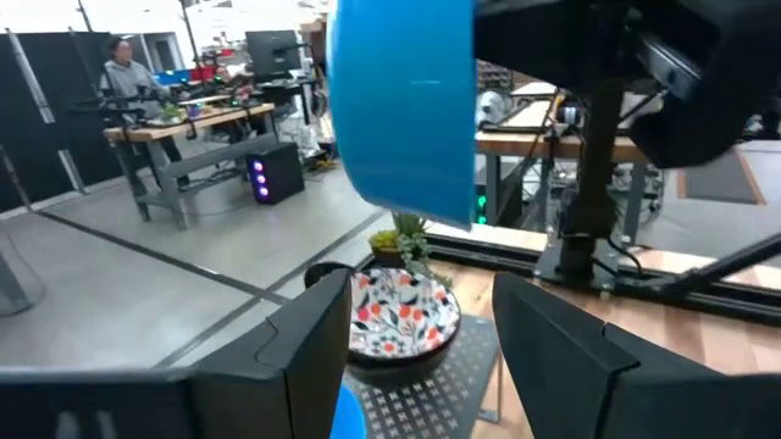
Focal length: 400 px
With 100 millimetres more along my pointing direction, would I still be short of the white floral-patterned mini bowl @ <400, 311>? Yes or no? Yes
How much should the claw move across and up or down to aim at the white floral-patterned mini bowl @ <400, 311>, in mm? Left 3 millimetres and down 158 millimetres
